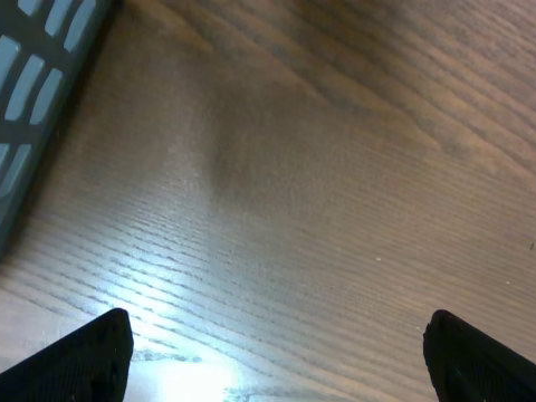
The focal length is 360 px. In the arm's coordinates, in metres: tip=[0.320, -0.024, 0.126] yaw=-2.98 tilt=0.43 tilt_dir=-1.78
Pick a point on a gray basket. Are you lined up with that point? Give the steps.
Gray basket: at (1, 49)
Going straight down, the gripper lands at: (238, 242)
Offset right in the image ≈ -0.081 m
Offset up in the image ≈ 0.080 m
Image right, in the arm's axes = (cos(yaw), sin(yaw)) = (cos(-2.98), sin(-2.98)) = (-0.987, -0.161)
Image up, in the arm's axes = (-sin(yaw), cos(yaw)) = (0.161, -0.987)
Move = offset right · image right + offset up · image up = -0.081 · (-0.987, -0.161) + 0.080 · (0.161, -0.987) = (0.093, -0.066) m
New position = tip + move = (0.320, -0.024) + (0.093, -0.066) = (0.413, -0.090) m
Distance to move = √(0.093² + (-0.066)²) = 0.114 m
Lined up (within 0.02 m)? 0.114 ≥ 0.02, so no
